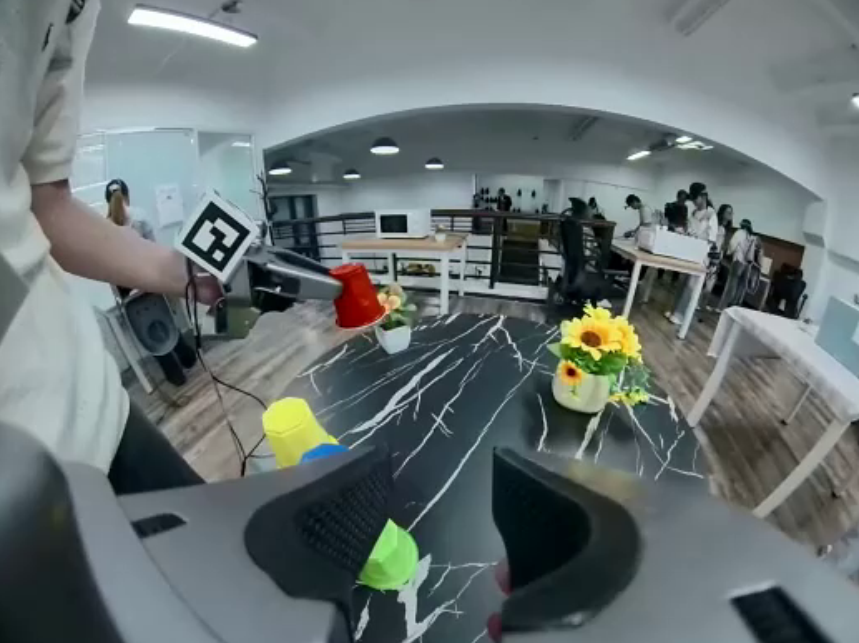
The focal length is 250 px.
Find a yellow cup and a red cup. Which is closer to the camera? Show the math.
Yellow cup: pixel (293, 429), depth ≈ 20.3 cm
Red cup: pixel (359, 308), depth ≈ 32.8 cm
Comparison: 20.3 < 32.8
Closer to the camera: yellow cup
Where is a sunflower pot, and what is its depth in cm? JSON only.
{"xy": [585, 397], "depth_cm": 39.1}
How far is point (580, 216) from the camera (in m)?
1.85
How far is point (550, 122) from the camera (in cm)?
367.0
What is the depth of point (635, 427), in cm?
36.7
